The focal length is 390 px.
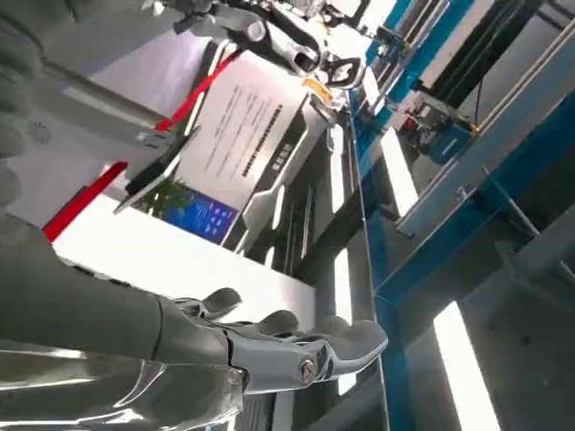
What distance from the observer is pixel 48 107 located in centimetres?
151.0

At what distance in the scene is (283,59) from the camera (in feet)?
6.700

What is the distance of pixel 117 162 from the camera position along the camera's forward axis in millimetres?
1611

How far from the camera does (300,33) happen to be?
6.854 ft

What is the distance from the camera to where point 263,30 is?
6.366 feet

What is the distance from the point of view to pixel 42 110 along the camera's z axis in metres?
1.487
